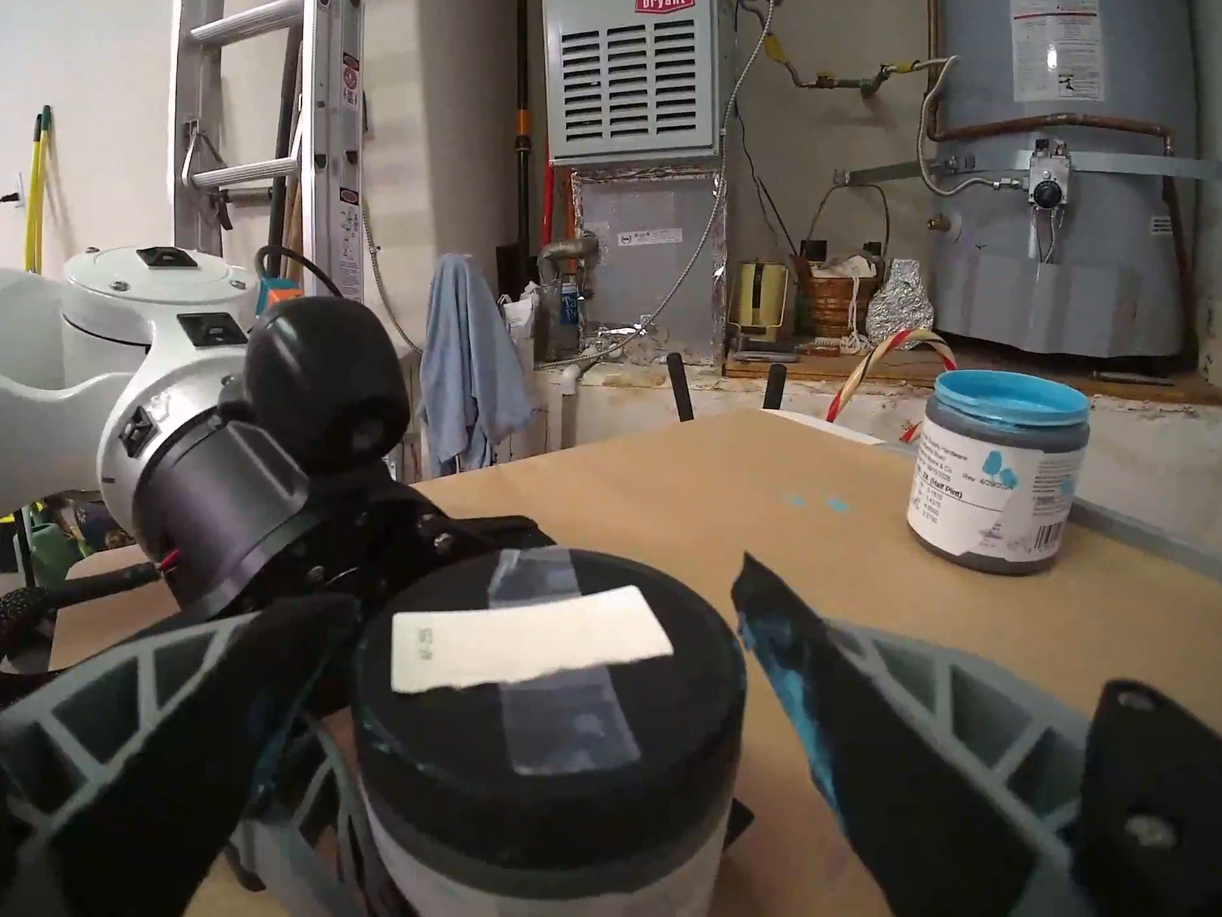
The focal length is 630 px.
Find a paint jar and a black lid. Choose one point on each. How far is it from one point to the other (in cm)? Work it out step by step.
Paint jar: pixel (1004, 436), depth ≈ 24.5 cm
Black lid: pixel (665, 788), depth ≈ 7.9 cm
Offset in the image plane ≈ 18.5 cm
Depth offset = 24.5 - 7.9 = 16.6 cm
Straight-line distance = sqrt(offset in the image plane^2 + depth offset^2) = sqrt(18.5^2 + 16.6^2) = 24.9 cm
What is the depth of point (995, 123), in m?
1.172
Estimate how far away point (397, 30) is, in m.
1.287
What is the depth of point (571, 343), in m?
1.588
